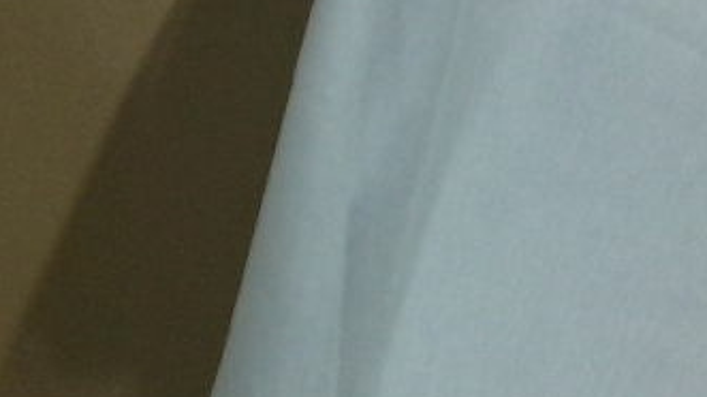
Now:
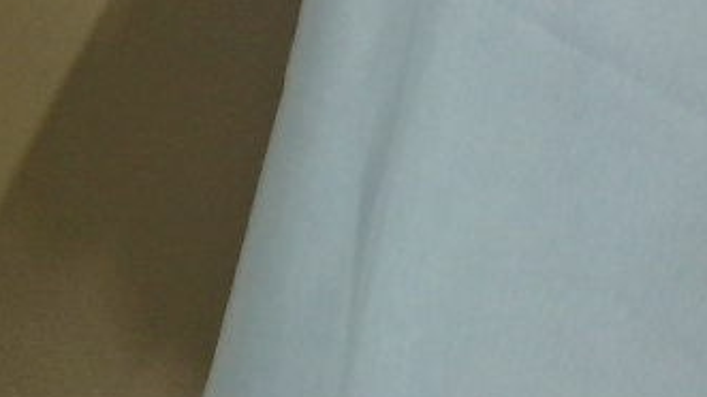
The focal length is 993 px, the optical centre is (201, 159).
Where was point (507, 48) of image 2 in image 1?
[613, 51]
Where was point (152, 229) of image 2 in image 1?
[222, 256]
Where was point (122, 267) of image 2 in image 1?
[189, 299]
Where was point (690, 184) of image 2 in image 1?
out of view
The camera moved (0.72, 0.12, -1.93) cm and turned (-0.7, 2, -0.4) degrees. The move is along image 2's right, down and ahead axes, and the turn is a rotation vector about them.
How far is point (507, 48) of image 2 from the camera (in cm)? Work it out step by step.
Same point in image 1: (613, 51)
Lens distortion: small
Without the rotation = (613, 51) rotated by (0.7, -2, 0.4) degrees = (574, 43)
Parallax in x = 574 - 507 = 67 px
Pixels from centre = 574 - 201 = 373 px
Depth = (focal length * move right - pixels from centre * move ahead) / parallax = (993 * 0.72 - 373 * (-1.93)) / 67 = (714.96 - (-719.89)) / 67 = 1434.85 / 67 = 21.4 cm
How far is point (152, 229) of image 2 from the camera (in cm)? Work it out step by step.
Same point in image 1: (222, 256)
Lens distortion: small
Without the rotation = (222, 256) rotated by (0.7, -2, 0.4) degrees = (187, 244)
Parallax in x = 187 - 152 = 35 px
Pixels from centre = 187 - 201 = -14 px
Depth = (focal length * move right - pixels from centre * move ahead) / parallax = (993 * 0.72 - (-14) * (-1.93)) / 35 = (714.96 - 27.02) / 35 = 687.94 / 35 = 19.7 cm
